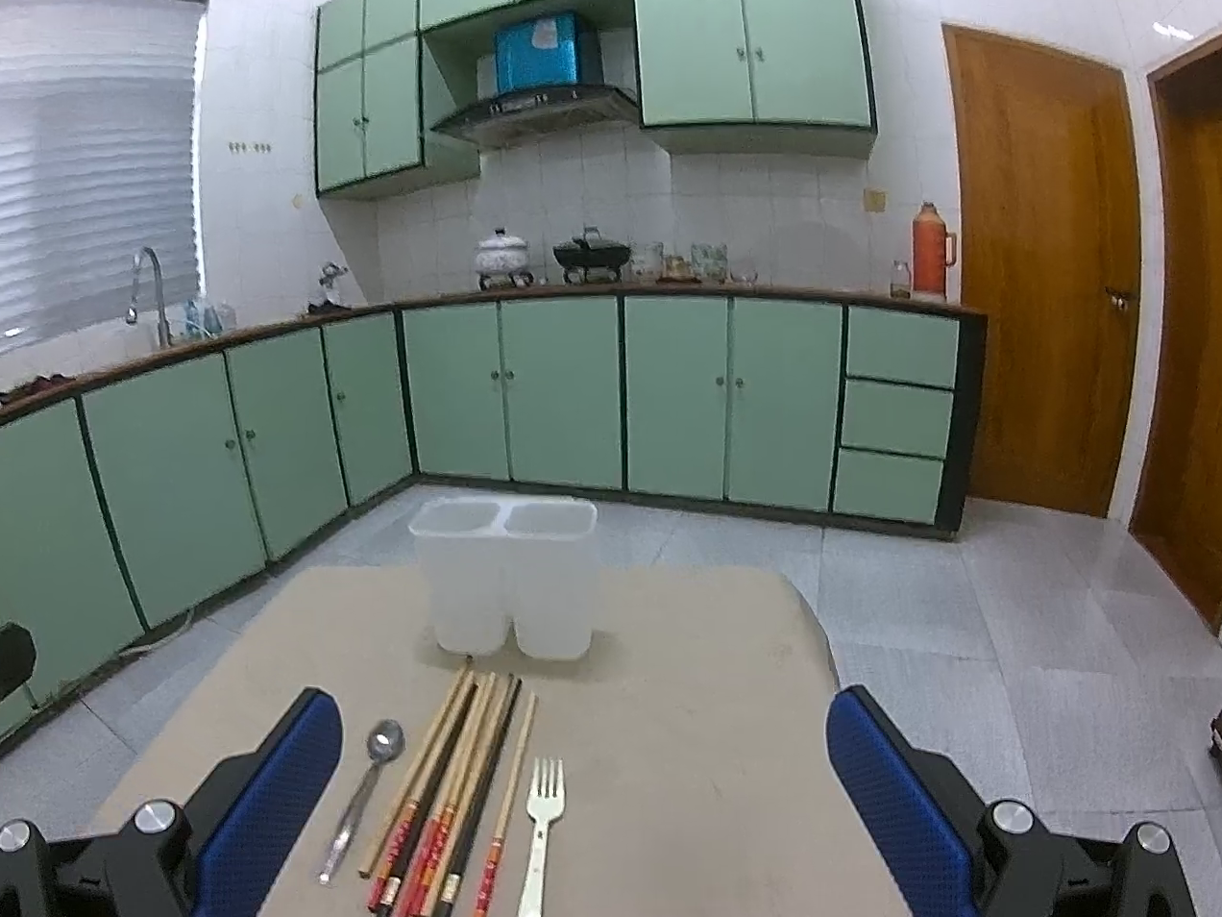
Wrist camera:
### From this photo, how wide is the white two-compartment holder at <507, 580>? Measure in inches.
Approximately 5.8 inches.

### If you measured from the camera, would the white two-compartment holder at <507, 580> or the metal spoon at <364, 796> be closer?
The metal spoon, it seems.

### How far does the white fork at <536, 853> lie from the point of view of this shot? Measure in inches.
Looks like 12.7 inches.

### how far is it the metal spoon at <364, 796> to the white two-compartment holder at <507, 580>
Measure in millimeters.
Just about 210 millimeters.

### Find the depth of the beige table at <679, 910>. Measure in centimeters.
I'd say 28.1 centimeters.

